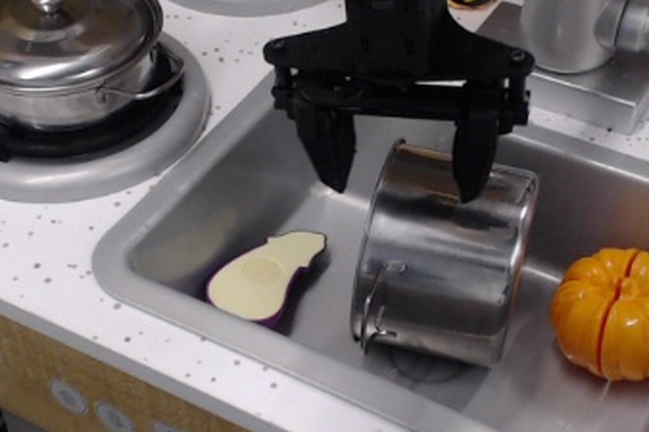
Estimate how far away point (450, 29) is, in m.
0.44
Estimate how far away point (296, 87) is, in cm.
45.2
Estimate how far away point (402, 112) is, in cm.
45.4
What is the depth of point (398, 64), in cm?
42.7
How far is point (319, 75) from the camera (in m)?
0.45
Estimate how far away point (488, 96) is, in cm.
43.8
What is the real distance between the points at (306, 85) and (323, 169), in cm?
4.0
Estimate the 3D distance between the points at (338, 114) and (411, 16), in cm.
7.7
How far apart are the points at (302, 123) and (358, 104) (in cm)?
2.3
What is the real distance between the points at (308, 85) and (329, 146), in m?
0.03
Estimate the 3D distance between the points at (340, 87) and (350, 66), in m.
0.02
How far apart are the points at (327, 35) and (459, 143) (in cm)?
6.5
